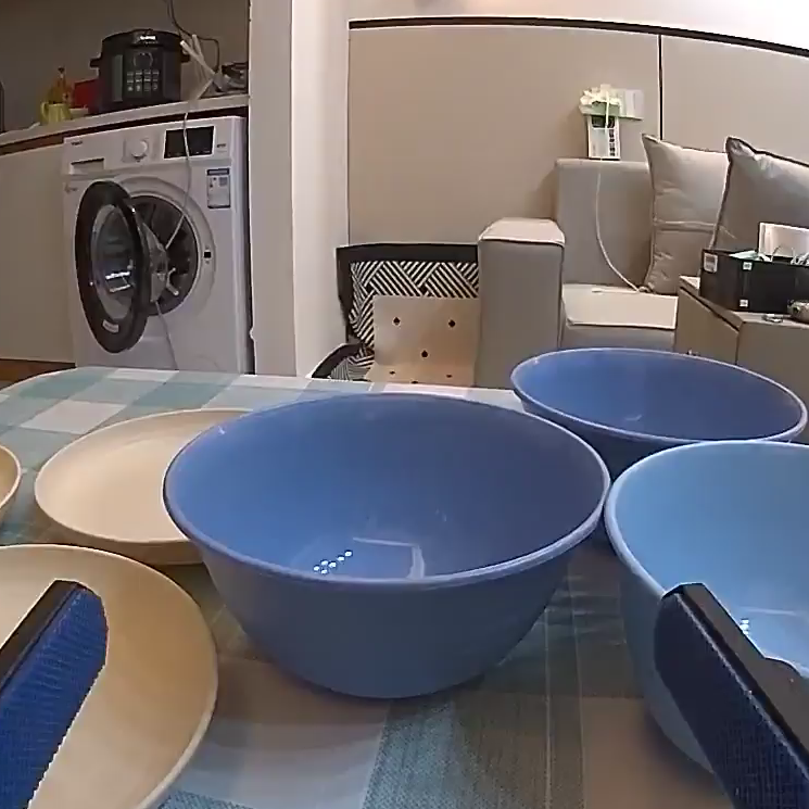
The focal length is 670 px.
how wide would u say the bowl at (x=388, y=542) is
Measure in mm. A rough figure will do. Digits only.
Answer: 116
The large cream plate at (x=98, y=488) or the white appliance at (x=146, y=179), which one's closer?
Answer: large cream plate
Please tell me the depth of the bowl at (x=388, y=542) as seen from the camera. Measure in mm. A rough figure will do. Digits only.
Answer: 309
